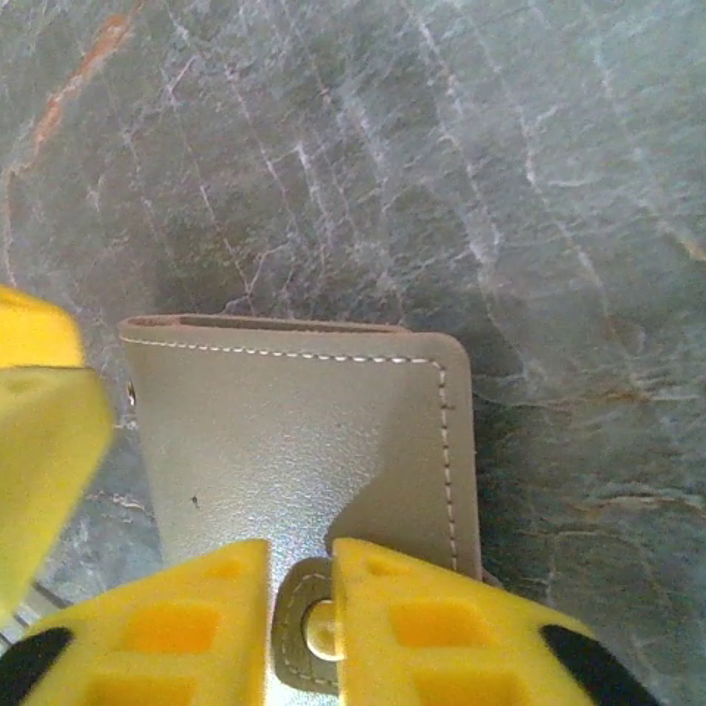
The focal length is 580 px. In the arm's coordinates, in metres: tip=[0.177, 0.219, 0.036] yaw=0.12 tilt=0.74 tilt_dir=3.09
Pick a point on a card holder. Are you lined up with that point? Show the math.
Card holder: at (296, 425)
Spot straight below the gripper: (305, 563)
Error right in the image ≈ -0.007 m
Error up in the image ≈ 0.020 m
Image right, in the arm's axes = (cos(yaw), sin(yaw)) = (cos(0.12), sin(0.12)) = (0.993, 0.120)
Image up, in the arm's axes = (-sin(yaw), cos(yaw)) = (-0.120, 0.993)
Move = error right · image right + error up · image up = -0.007 · (0.993, 0.120) + 0.020 · (-0.120, 0.993) = (-0.009, 0.019) m
New position = tip + move = (0.177, 0.219) + (-0.009, 0.019) = (0.168, 0.238) m
Distance to move = √((-0.009)² + 0.019²) = 0.021 m
Lined up (within 0.02 m)? 0.021 ≥ 0.02, so no
